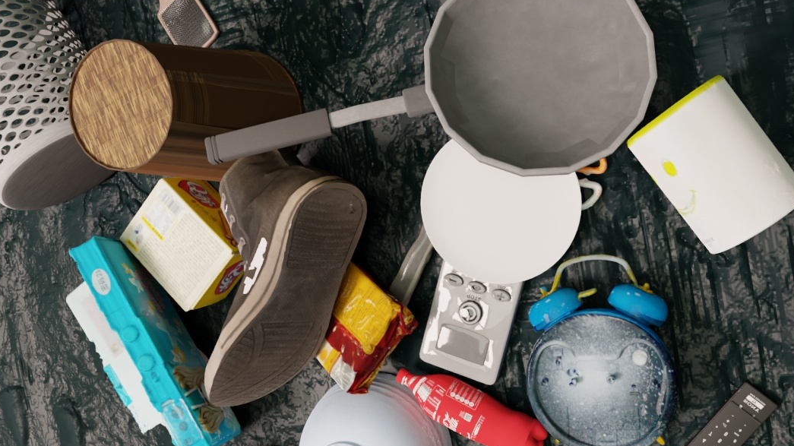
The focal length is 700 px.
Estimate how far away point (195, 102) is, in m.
0.544
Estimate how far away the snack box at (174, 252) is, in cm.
68.4
